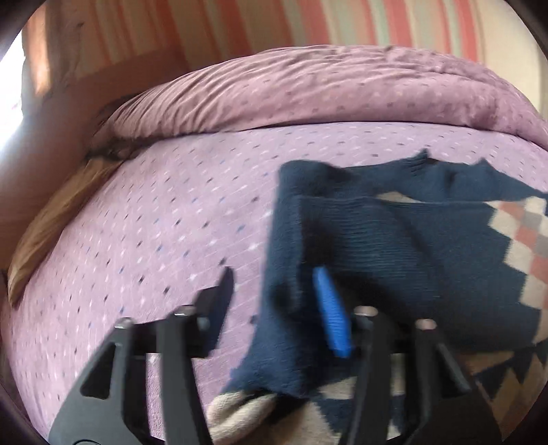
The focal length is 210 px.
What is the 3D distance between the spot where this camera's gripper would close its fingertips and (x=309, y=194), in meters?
0.070

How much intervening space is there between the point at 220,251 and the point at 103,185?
2.115 ft

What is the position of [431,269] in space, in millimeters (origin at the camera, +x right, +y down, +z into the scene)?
(108, 35, 112)

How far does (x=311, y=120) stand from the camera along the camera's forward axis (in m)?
0.409

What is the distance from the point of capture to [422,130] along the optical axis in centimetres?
31.4

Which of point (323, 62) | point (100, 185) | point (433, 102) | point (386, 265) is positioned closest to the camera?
point (386, 265)

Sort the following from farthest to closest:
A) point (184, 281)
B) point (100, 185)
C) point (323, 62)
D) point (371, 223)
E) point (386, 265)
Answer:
1. point (100, 185)
2. point (323, 62)
3. point (184, 281)
4. point (371, 223)
5. point (386, 265)

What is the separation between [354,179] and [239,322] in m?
0.161

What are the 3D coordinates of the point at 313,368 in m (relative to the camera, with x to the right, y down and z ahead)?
(0.021, 0.080, 0.092)

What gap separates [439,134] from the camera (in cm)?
29.3

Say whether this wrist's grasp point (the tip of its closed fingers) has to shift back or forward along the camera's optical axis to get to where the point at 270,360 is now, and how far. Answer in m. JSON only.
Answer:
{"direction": "back", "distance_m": 0.033}

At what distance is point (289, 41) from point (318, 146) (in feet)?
3.899

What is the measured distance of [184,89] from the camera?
1.593 ft

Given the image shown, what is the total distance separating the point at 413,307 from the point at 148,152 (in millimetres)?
733

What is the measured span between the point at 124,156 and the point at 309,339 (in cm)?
91.7

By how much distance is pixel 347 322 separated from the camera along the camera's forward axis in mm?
72

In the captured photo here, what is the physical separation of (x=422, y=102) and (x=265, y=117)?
1.162 ft

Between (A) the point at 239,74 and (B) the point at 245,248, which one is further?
(A) the point at 239,74

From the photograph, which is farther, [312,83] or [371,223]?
[312,83]

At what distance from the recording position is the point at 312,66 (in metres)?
0.399

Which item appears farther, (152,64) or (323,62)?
(152,64)

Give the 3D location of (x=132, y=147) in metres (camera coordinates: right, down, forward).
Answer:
(-0.568, -0.291, 0.674)

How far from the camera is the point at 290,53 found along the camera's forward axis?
0.444 metres

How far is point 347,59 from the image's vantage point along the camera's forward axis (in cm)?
40.9

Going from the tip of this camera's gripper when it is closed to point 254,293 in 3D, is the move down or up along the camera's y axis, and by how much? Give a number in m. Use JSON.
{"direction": "down", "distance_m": 0.029}

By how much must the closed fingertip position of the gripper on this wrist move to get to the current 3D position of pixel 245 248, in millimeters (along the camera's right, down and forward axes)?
(-29, -5, 85)

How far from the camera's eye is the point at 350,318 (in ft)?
0.242
